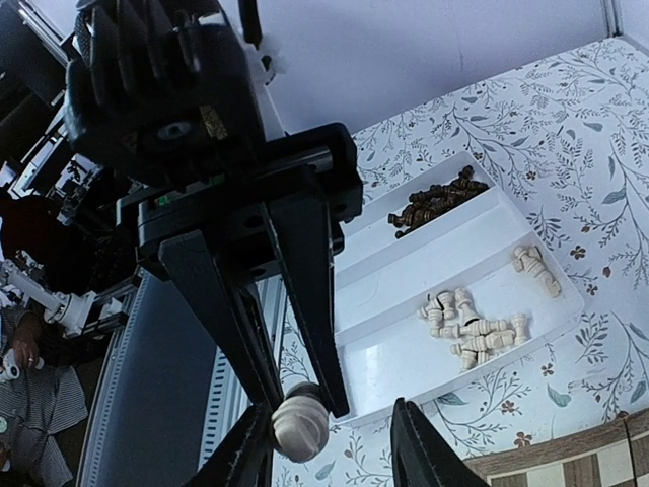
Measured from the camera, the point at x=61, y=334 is 0.861 meters away.
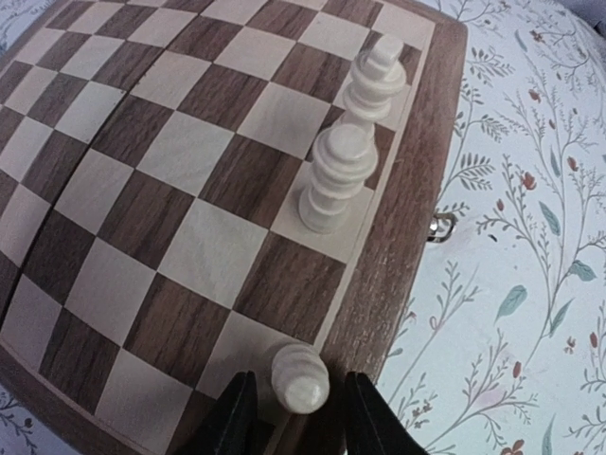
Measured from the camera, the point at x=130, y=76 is 0.130 meters away.
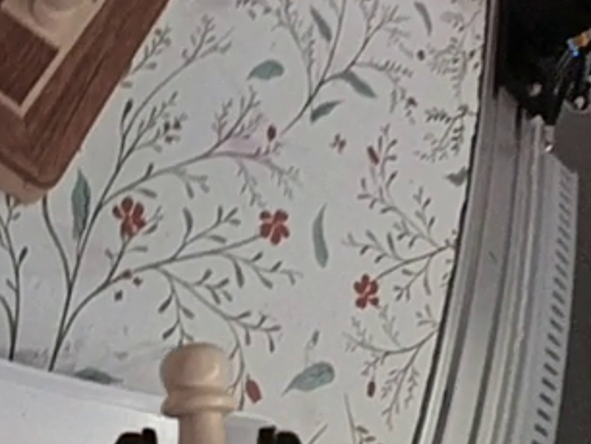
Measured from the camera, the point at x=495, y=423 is 0.373 meters away.
